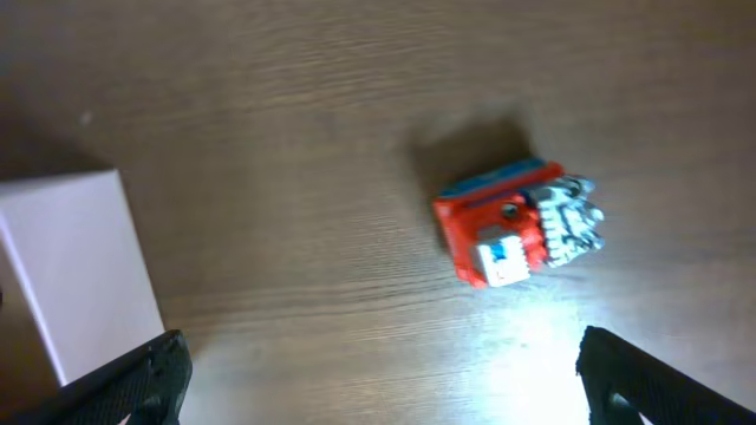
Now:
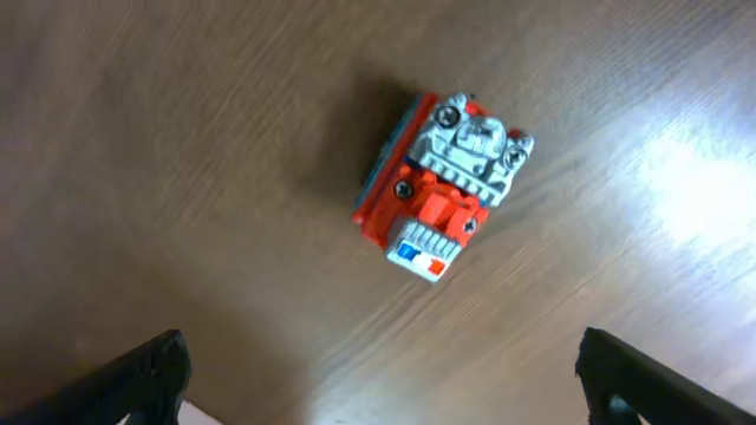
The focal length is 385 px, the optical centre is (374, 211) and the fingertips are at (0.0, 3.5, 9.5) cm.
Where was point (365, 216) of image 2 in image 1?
[456, 208]
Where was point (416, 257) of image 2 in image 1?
[500, 260]
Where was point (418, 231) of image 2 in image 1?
[515, 244]
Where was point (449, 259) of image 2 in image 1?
[515, 276]
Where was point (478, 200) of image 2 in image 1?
[547, 254]
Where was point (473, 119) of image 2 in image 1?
[586, 203]
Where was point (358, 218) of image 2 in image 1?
[444, 206]
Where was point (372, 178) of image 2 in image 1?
[475, 187]
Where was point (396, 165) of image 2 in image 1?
[507, 191]
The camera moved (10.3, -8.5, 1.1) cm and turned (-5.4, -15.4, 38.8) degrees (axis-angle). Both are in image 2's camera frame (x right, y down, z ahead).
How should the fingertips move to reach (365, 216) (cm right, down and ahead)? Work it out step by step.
In image 1: (456, 208)
Lens distortion: small
With the camera's turn undone = (456, 208) rotated by (5.4, 15.4, -38.8) degrees = (531, 80)
Disparity in x = 531 - 365 = 166 px
Pixels from centre = 531 - 374 = 157 px
Depth = (focal length × move right - pixels from centre × move ahead) / disparity = (385 × 10.3 - 157 × 1.1) / 166 = (3965.5 - 172.7) / 166 = 3792.8 / 166 = 22.8 cm
Right of the camera = (x - centre x) × depth / focal length = (365 - 374) × 22.8 / 385 = -0.5 cm
Down from the camera = (y - centre y) × depth / focal length = (216 - 211) × 22.8 / 385 = 0.3 cm
From the fingertips = (right, down, depth) - fingertips = (-0.5, 0.3, 22.8) - (0.0, 3.5, 9.5) = (-0.5, -3.2, 13.3) cm
Between the fingers? no
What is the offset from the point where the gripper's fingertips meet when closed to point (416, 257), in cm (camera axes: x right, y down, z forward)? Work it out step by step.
In image 1: (500, 260)
Lens distortion: small
With the camera's turn undone = (500, 260) rotated by (5.4, 15.4, -38.8) degrees = (612, 91)
Disparity in x = 612 - 416 = 196 px
Pixels from centre = 612 - 374 = 238 px
Depth = (focal length × move right - pixels from centre × move ahead) / disparity = (385 × 10.3 - 238 × 1.1) / 196 = (3965.5 - 261.8) / 196 = 3703.7 / 196 = 18.9 cm
Right of the camera = (x - centre x) × depth / focal length = (416 - 374) × 18.9 / 385 = 2.1 cm
Down from the camera = (y - centre y) × depth / focal length = (257 - 211) × 18.9 / 385 = 2.3 cm
From the fingertips = (right, down, depth) - fingertips = (2.1, 2.3, 18.9) - (0.0, 3.5, 9.5) = (2.1, -1.2, 9.4) cm
Between the fingers? no
